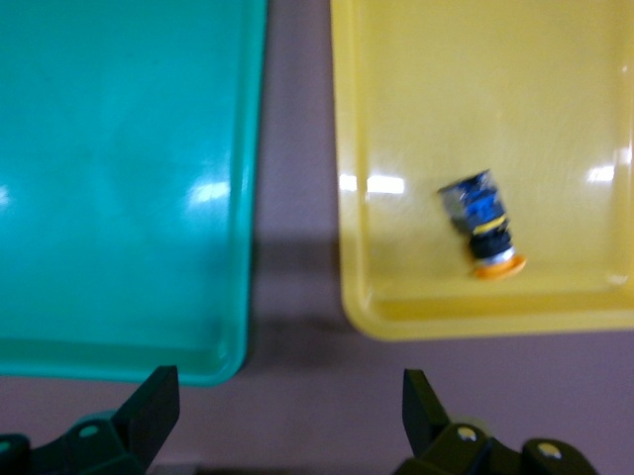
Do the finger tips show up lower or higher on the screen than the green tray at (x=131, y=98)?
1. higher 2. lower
2

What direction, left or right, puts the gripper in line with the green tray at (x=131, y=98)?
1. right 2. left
2

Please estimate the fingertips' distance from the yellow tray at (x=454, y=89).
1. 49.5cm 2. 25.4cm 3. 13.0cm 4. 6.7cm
2

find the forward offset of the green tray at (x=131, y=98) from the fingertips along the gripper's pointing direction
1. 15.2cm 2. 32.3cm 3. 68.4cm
1

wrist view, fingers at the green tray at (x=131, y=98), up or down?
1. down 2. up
2

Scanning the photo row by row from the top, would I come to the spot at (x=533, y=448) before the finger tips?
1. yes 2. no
2

